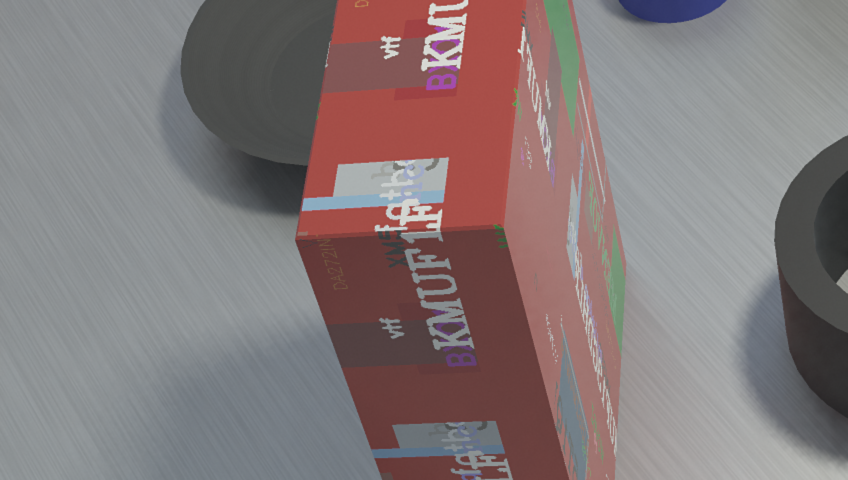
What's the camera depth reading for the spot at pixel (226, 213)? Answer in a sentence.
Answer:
In this image, the depth of the spot at pixel (226, 213) is roughly 89.2 cm.
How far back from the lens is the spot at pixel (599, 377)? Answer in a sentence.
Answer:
Measured from the camera, the spot at pixel (599, 377) is 75.1 cm away.
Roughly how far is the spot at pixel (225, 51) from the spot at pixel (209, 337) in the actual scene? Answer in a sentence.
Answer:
The straight-line distance between the spot at pixel (225, 51) and the spot at pixel (209, 337) is 13.6 cm.
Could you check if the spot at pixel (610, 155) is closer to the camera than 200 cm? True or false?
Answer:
True.
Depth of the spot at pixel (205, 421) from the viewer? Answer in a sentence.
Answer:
The camera sees the spot at pixel (205, 421) at a depth of 82.6 cm.
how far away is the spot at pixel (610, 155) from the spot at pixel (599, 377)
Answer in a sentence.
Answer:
The real-world distance between the spot at pixel (599, 377) and the spot at pixel (610, 155) is approximately 14.4 cm.
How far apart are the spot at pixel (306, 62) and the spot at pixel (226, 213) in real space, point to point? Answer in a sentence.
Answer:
From the spot at pixel (306, 62) to the spot at pixel (226, 213) it is 7.9 cm.
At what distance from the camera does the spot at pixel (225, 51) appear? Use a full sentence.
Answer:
The distance from the camera to the spot at pixel (225, 51) comes out to 93.0 cm.
